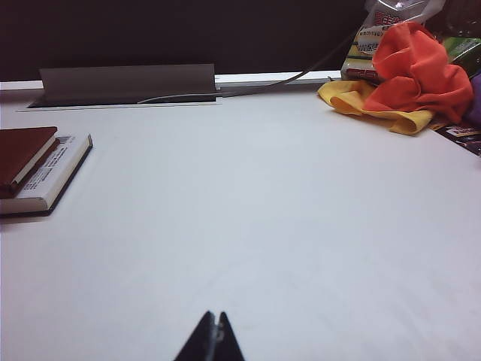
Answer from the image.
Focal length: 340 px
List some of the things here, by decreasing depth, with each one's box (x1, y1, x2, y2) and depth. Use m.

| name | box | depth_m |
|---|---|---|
| plastic snack bag | [341, 0, 445, 83] | 0.661 |
| yellow cloth | [318, 80, 434, 135] | 0.623 |
| red cloth | [364, 22, 473, 123] | 0.570 |
| plastic snack bag | [443, 37, 481, 78] | 0.568 |
| brown leather notebook | [0, 126, 59, 199] | 0.401 |
| white book | [0, 135, 92, 217] | 0.364 |

